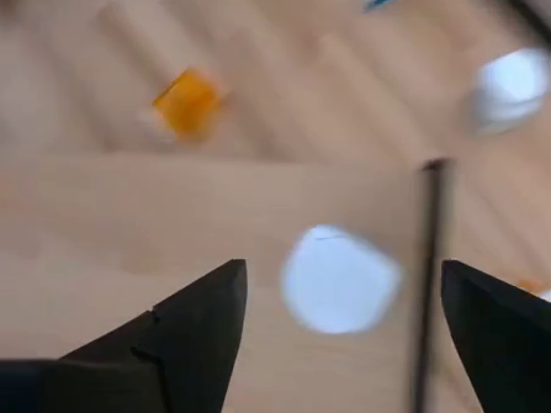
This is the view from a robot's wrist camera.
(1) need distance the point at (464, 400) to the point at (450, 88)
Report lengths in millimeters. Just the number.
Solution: 293
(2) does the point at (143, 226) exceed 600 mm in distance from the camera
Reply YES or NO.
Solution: NO
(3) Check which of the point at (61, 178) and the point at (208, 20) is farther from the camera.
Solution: point at (208, 20)
